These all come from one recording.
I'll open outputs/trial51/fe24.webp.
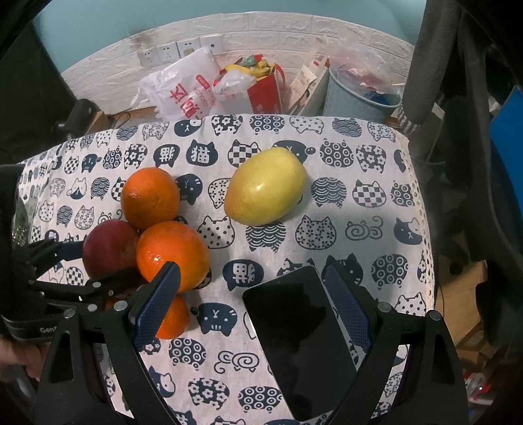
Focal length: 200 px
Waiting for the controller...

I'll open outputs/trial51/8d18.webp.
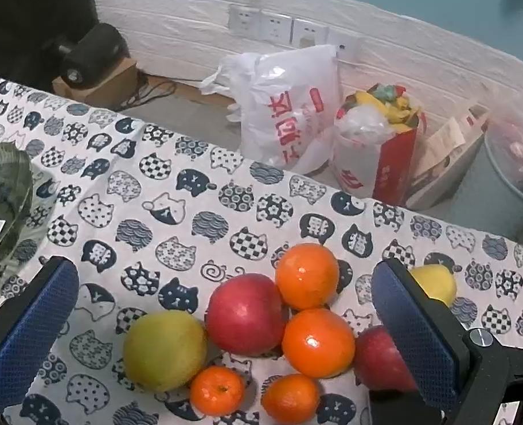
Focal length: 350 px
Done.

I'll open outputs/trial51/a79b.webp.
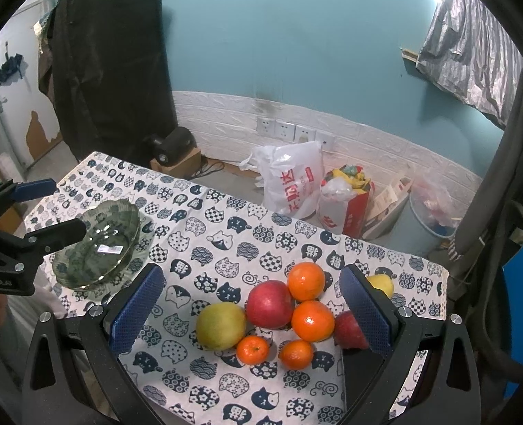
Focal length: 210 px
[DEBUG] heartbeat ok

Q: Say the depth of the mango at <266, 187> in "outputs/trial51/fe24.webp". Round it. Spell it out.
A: six inches
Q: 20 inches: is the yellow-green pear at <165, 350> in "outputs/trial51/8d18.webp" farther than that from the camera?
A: no
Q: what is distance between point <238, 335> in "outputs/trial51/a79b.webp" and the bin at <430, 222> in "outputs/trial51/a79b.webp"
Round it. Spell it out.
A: twenty-six inches
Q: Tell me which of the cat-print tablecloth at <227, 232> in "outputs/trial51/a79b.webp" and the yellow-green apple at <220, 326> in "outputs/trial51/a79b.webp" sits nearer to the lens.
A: the yellow-green apple
